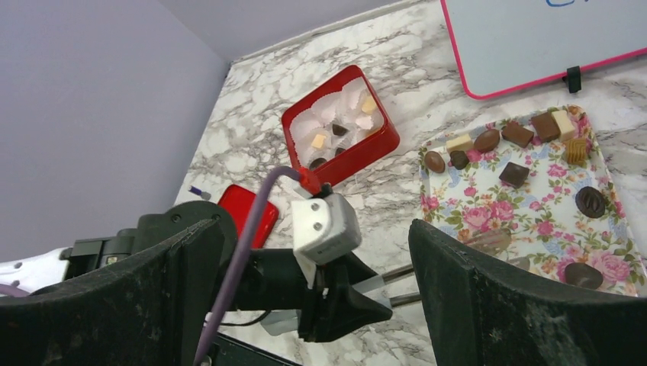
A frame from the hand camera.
<question>Relative to the gripper, is the red box at pixel (381, 142) on the left?</question>
<answer>no</answer>
<question>How far away is the dark chocolate at pixel (589, 198) from the hand's fingertips in centimetres? Reply in plain English.</question>
<answer>It measures 37.0 cm.</answer>
<question>How far do I shift left or right to line up with the floral tray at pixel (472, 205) in centimetres? Reply in plain English.</question>
<answer>Approximately 20.4 cm to the right.</answer>
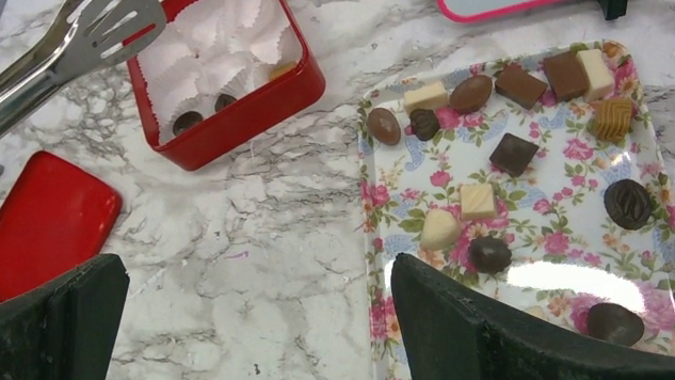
<question>Relative to the gripper, is the rectangular floral-print tray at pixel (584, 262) on the left?</question>
<answer>no</answer>
<question>How far away is the red box at pixel (293, 91) from the hand's fingertips in centimetres? Reply in plain English.</question>
<answer>It measures 32.0 cm.</answer>
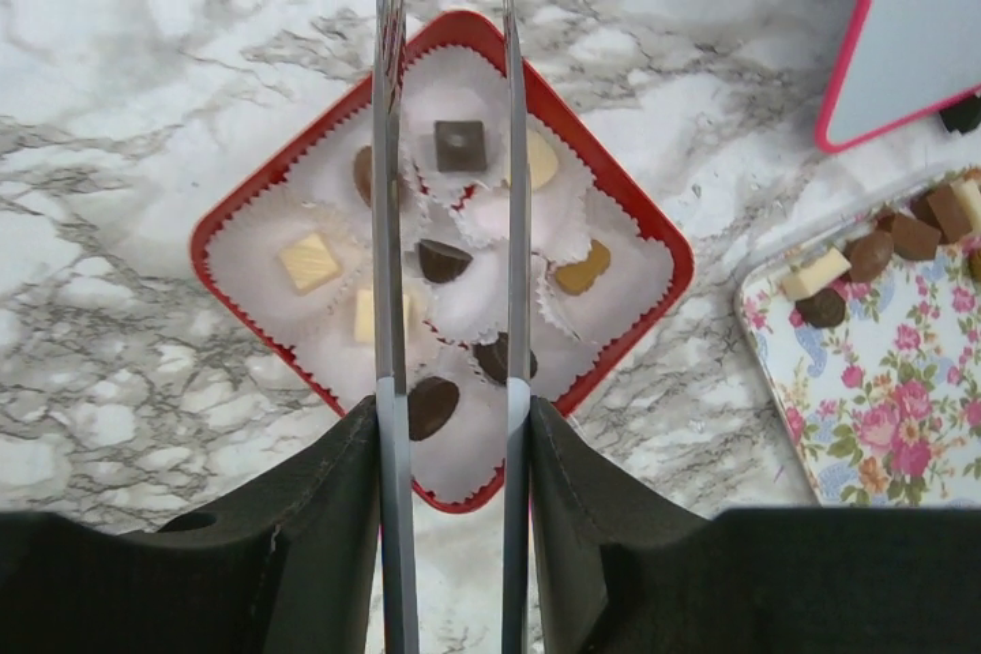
<question>Relative to the gripper, is the dark chocolate at pixel (444, 259) on the left?</question>
<answer>yes</answer>
<question>How far away is the red box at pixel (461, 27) from the hand's fingertips in centimetres? Reply in plain English.</question>
<answer>It measures 22.0 cm.</answer>
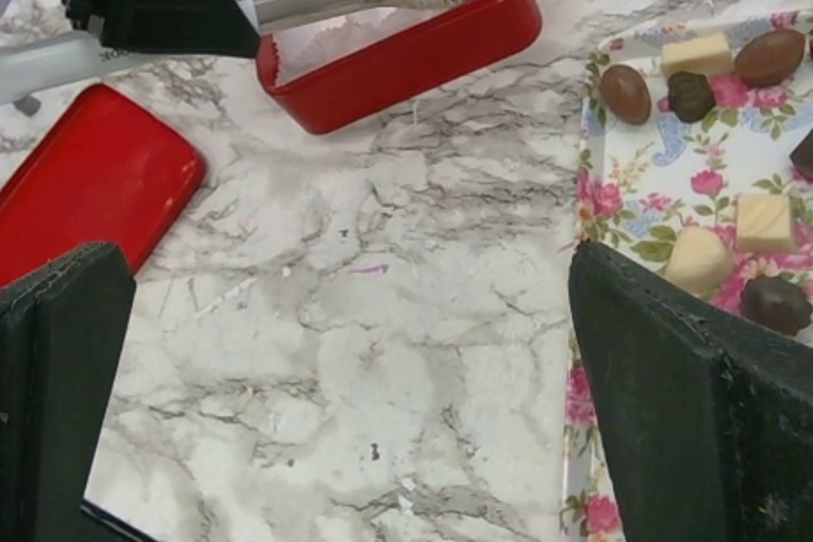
<question>Relative to the gripper, is the red box at pixel (486, 30) on the left?</question>
<answer>no</answer>
